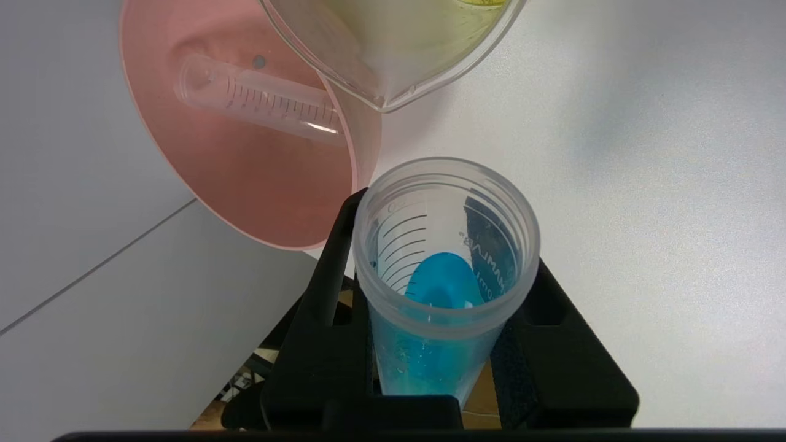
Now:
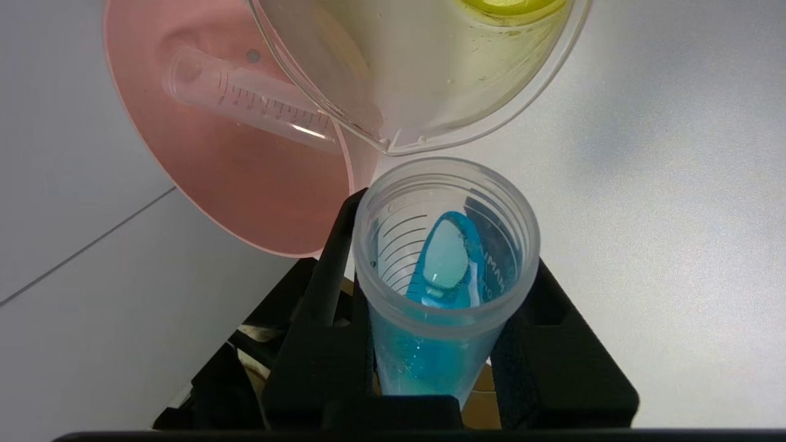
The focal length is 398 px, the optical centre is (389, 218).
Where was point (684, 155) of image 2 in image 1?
[682, 142]
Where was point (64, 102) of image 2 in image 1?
[85, 111]
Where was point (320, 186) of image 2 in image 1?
[324, 187]
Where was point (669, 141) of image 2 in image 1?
[665, 129]
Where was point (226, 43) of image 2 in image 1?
[234, 50]
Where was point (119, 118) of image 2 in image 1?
[136, 127]
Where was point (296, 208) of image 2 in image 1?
[301, 208]
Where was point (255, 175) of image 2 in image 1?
[263, 177]
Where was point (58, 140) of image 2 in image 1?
[79, 147]
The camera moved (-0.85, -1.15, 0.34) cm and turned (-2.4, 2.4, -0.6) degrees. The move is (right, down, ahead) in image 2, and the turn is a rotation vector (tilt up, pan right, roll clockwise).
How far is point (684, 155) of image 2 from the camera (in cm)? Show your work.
Match in image 1: (682, 142)
Lens distortion: small
Corrected for the turn = (682, 142) rotated by (2.4, -2.4, 0.6) degrees = (660, 130)
Shift in y = 130 - 155 = -25 px
Pixels from centre = 130 - 218 = -88 px
Depth = (focal length · move down - pixels from centre · move ahead) / shift = (398 · (-1.15) - (-88) · 0.34) / (-25) = (-457.7 - (-29.92)) / (-25) = -427.78 / (-25) = 17.1 cm
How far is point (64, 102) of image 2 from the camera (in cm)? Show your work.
Match in image 1: (85, 111)
Lens distortion: small
Corrected for the turn = (85, 111) rotated by (2.4, -2.4, 0.6) degrees = (55, 85)
Shift in y = 85 - 102 = -17 px
Pixels from centre = 85 - 218 = -133 px
Depth = (focal length · move down - pixels from centre · move ahead) / shift = (398 · (-1.15) - (-133) · 0.34) / (-17) = (-457.7 - (-45.22)) / (-17) = -412.48 / (-17) = 24.3 cm
